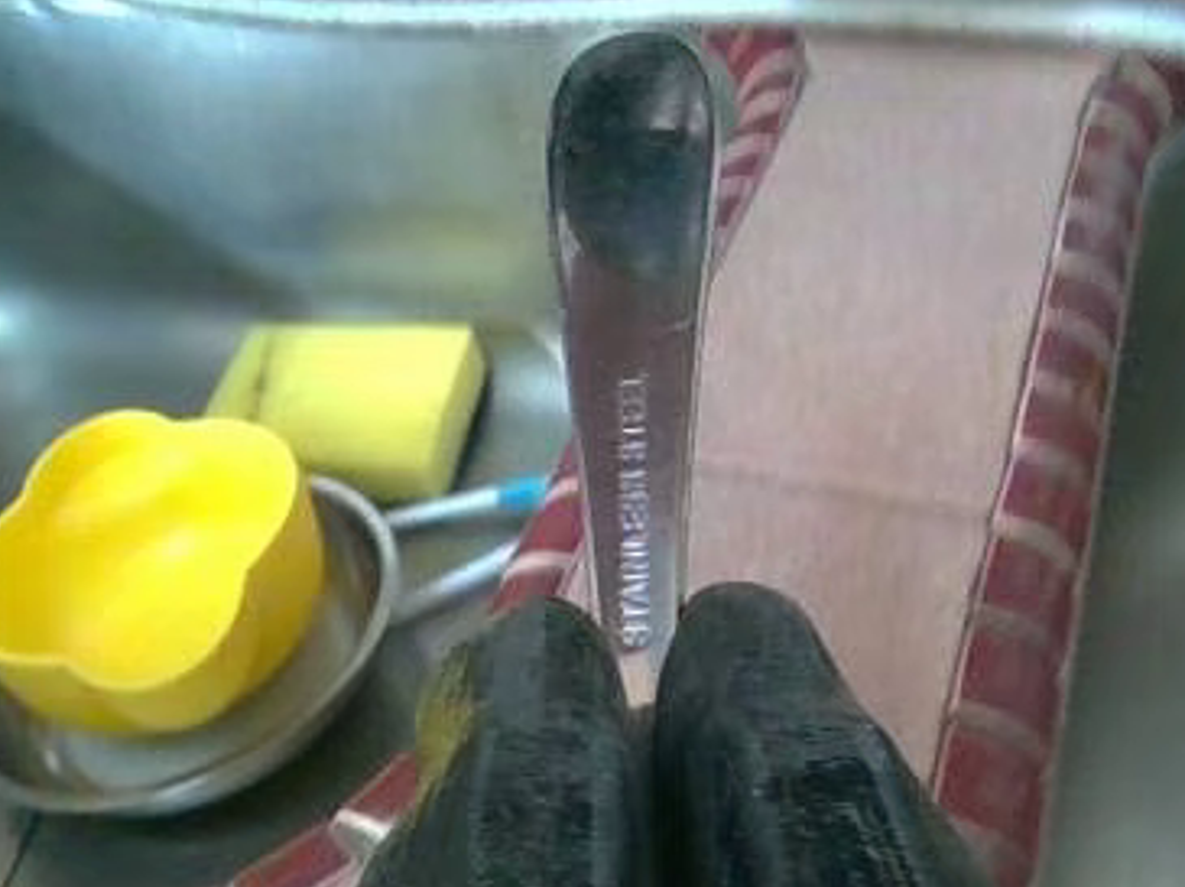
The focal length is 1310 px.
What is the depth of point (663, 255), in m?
0.11
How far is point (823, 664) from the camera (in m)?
0.08
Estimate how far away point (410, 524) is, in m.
0.44
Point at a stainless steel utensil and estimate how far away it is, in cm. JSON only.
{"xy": [615, 339], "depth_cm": 11.0}
